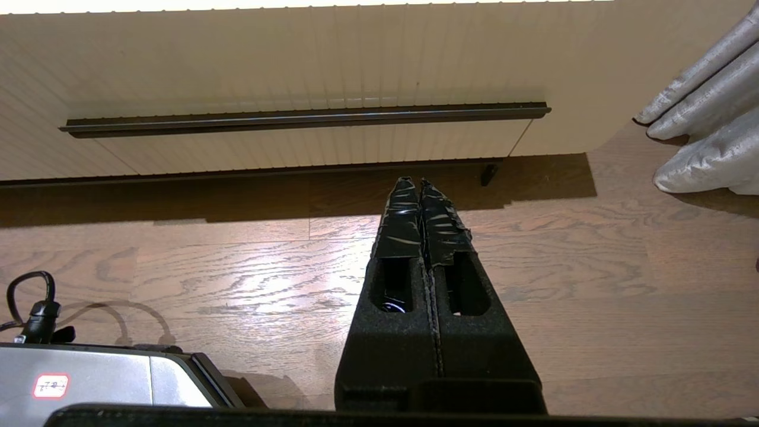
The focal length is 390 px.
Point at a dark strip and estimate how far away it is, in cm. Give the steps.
Location: (230, 122)
Edges: (60, 129), (551, 110)
Span in the image = sqrt((551 - 60)^2 + (129 - 110)^2) = 491 px
Physical span: about 59.0 cm
Distance = focal length * physical span / span in the image = 390 * 59.0 / 491 = 46.9 cm
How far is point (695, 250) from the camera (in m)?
0.702
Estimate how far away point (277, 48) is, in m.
0.370
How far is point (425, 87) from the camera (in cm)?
43.5
